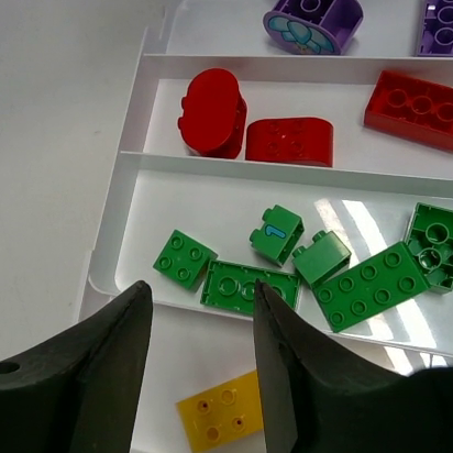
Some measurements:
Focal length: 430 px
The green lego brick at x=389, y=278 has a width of 0.030 meters.
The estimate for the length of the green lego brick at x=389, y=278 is 0.064 meters.
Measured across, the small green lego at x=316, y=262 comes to 0.031 meters.
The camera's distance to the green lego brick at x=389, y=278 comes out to 0.252 meters.
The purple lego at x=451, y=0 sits 0.293 meters from the camera.
